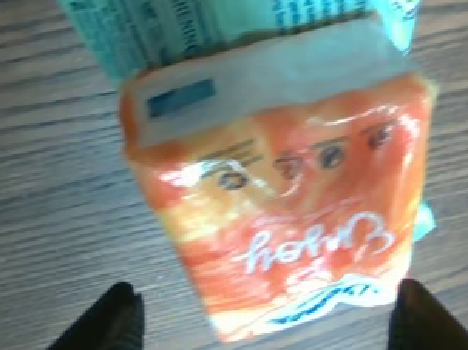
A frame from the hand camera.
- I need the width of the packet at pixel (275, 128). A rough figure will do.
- The packet at pixel (275, 128) is approximately 5 centimeters in width.
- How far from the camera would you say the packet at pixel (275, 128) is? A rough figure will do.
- The packet at pixel (275, 128) has a depth from the camera of 8 centimeters.
